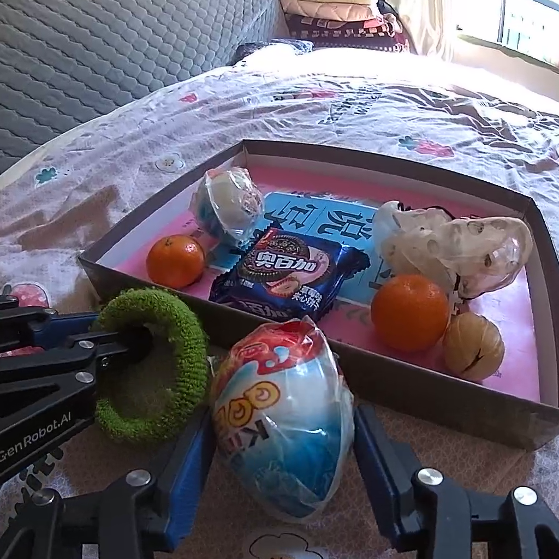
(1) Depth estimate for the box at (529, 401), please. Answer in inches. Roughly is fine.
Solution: ~4 inches
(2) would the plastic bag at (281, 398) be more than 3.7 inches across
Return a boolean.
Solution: False
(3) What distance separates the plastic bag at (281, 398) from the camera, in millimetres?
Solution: ~95 millimetres
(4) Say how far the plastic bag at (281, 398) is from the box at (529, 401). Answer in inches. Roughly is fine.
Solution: ~4 inches
